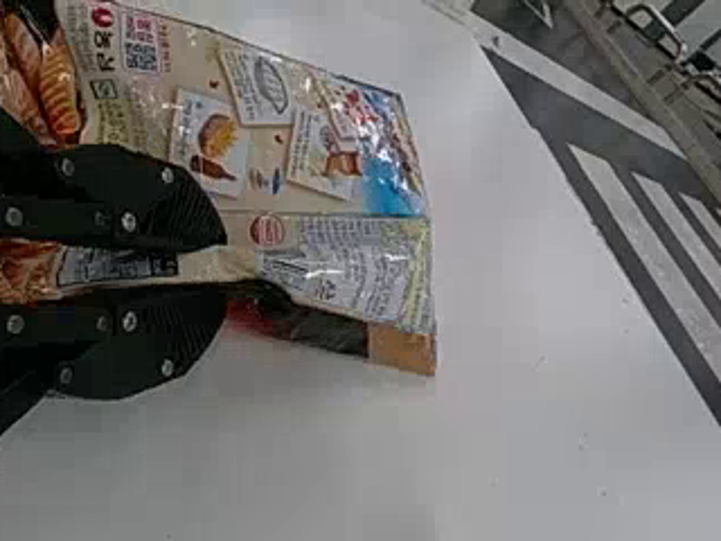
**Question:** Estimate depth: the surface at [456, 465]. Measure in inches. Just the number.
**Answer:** 9.5

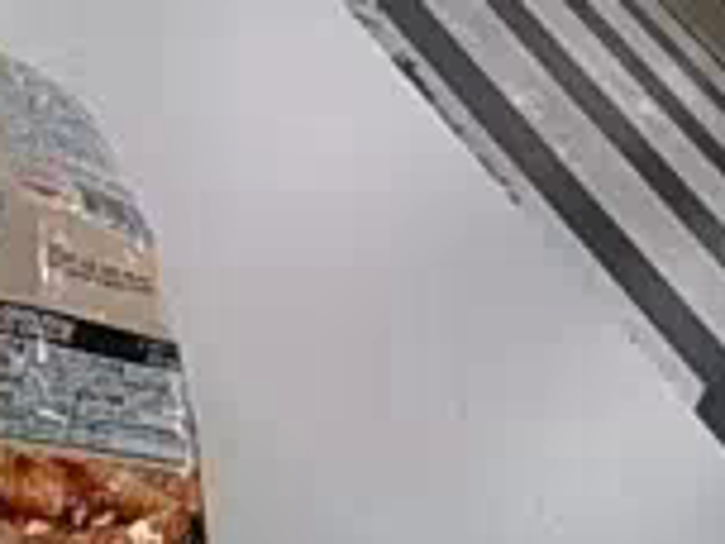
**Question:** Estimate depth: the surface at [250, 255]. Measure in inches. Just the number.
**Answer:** 17.5

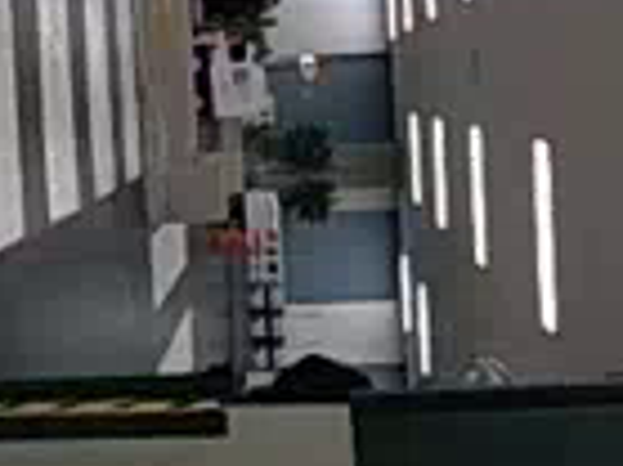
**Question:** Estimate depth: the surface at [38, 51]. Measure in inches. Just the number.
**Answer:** 157.1

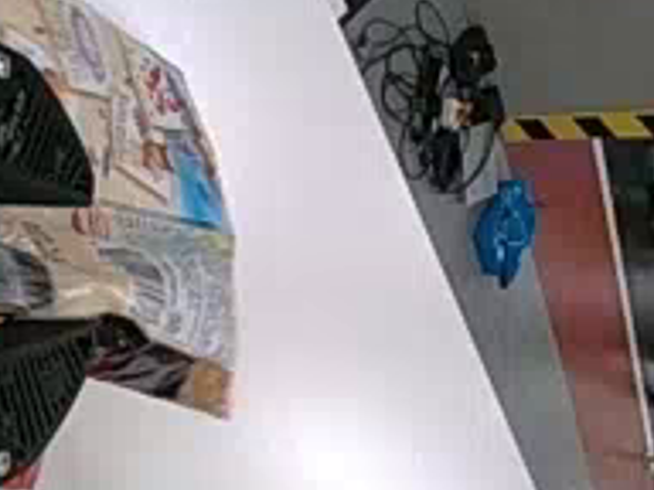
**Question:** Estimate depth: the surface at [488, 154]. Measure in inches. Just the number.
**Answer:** 88.7

